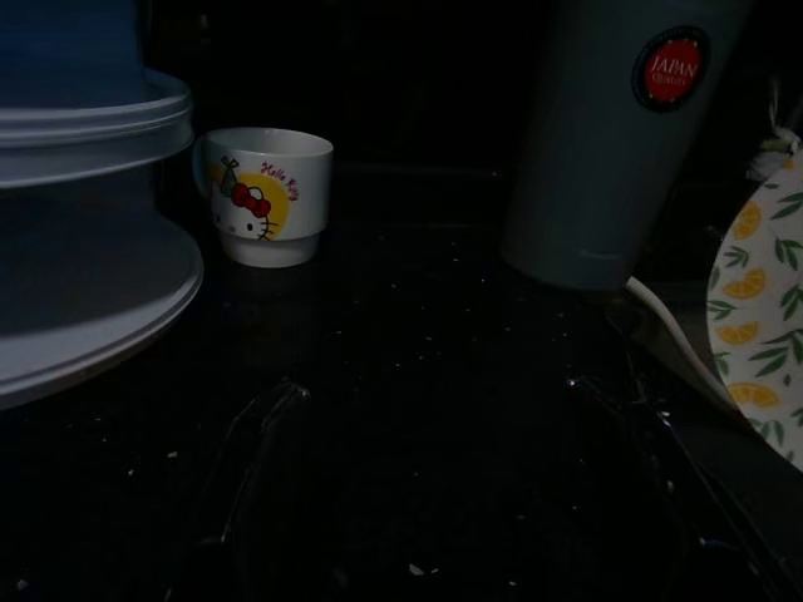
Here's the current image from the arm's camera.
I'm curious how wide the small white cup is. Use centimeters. About 8.1 centimeters.
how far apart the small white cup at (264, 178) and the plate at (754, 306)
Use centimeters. About 29.1 centimeters.
